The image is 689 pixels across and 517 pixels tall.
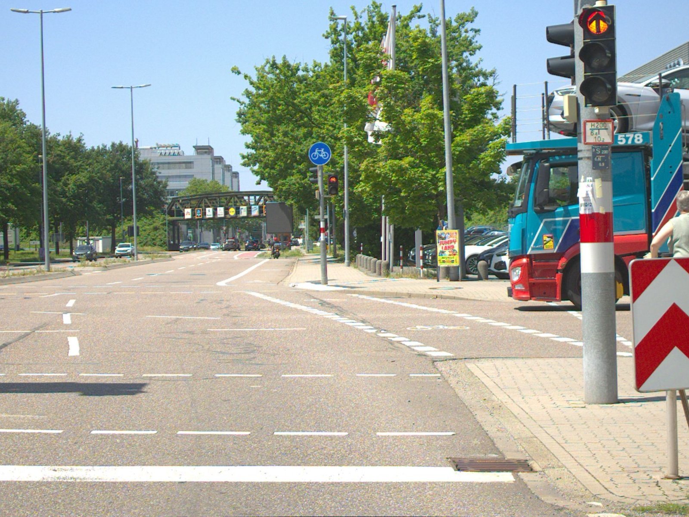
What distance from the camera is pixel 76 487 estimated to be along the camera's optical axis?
8651mm

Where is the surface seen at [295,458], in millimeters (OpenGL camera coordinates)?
(-325, -1309, -9718)

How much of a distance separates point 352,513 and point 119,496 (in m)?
1.39

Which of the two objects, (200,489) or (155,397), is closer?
(200,489)

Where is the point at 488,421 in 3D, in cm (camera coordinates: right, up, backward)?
(114, -127, -1165)

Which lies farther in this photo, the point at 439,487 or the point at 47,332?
the point at 47,332

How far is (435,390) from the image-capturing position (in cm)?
1360

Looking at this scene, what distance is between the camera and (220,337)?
20060 mm

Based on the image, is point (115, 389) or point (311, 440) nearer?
point (311, 440)

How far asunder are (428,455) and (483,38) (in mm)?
61970

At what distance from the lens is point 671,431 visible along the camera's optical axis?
10.9 m

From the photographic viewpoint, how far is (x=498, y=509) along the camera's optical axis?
8.00m

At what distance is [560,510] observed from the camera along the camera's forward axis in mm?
8061

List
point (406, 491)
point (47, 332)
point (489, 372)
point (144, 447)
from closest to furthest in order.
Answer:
1. point (406, 491)
2. point (144, 447)
3. point (489, 372)
4. point (47, 332)

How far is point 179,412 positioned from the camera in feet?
39.2

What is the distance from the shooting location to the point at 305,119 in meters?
73.1

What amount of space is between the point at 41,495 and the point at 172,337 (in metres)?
11.7

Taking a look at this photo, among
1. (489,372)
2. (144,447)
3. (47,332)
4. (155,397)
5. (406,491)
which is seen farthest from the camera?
(47,332)

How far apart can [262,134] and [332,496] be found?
62214 mm

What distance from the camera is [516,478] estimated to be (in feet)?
30.0

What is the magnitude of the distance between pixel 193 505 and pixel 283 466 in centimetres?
129

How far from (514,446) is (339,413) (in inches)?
79.0

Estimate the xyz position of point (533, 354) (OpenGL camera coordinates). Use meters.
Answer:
(2.19, -1.10, -17.06)
